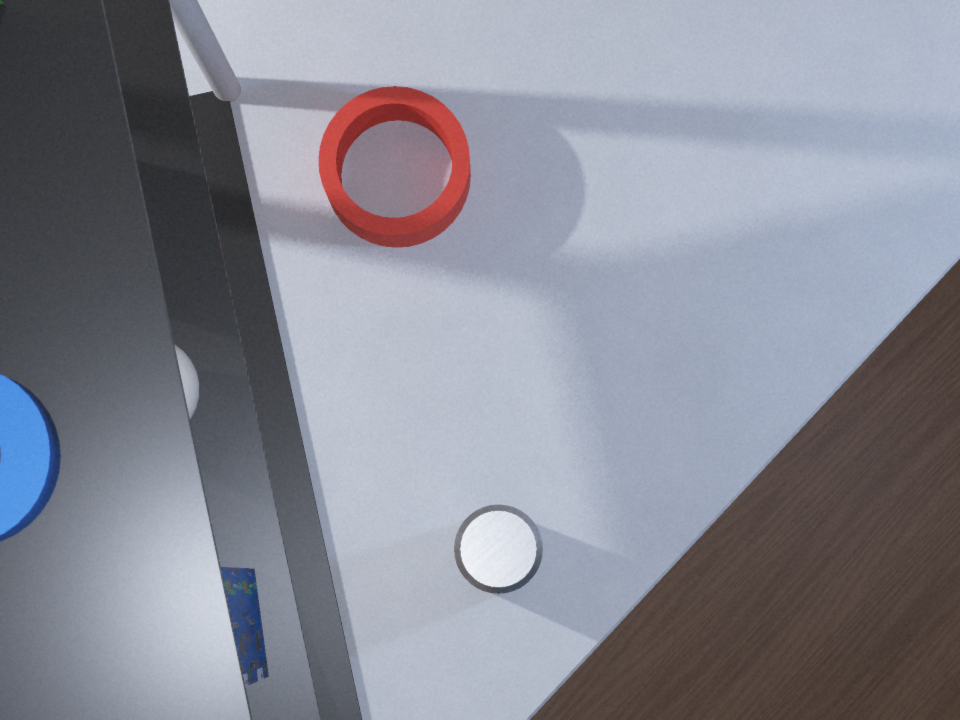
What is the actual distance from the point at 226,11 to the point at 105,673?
26.83 inches

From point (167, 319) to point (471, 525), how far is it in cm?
42.2

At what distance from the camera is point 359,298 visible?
131.0 cm

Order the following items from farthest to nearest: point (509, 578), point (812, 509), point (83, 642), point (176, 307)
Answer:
point (812, 509), point (509, 578), point (176, 307), point (83, 642)

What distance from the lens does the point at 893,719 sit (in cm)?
188.1

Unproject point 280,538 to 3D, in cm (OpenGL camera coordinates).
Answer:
(-10.5, -9.4, -102.4)

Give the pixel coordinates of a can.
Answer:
(498,549)

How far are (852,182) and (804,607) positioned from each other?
68.3 centimetres

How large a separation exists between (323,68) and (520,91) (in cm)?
13.5

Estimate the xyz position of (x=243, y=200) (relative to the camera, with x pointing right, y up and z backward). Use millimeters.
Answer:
(-159, 107, -1313)

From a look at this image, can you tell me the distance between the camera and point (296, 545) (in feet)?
4.221

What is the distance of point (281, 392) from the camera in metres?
1.298

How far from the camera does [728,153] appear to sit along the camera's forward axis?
4.330 feet

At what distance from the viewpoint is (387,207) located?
1.317 m

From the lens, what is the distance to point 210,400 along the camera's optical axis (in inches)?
40.63

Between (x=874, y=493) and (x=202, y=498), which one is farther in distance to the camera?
(x=874, y=493)

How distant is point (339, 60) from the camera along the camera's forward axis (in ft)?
4.359

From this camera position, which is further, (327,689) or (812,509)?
(812,509)
